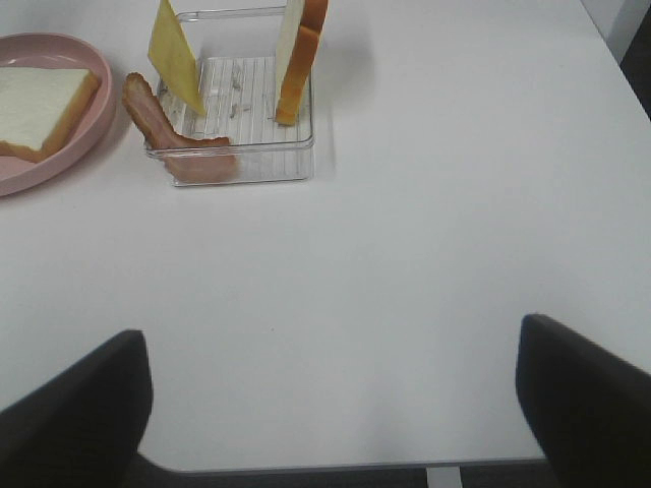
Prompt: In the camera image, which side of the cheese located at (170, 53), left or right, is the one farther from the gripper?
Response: Left.

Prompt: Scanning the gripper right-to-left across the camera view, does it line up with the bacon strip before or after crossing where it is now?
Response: After.

